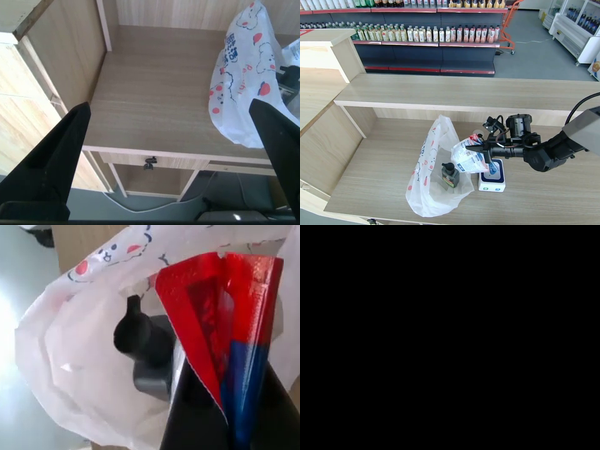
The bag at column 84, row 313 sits 28 centimetres from the camera.
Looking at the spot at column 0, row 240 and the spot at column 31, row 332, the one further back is the spot at column 0, row 240.
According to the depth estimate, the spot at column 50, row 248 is 192 centimetres from the camera.
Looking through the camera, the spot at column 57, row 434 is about 132 centimetres away.
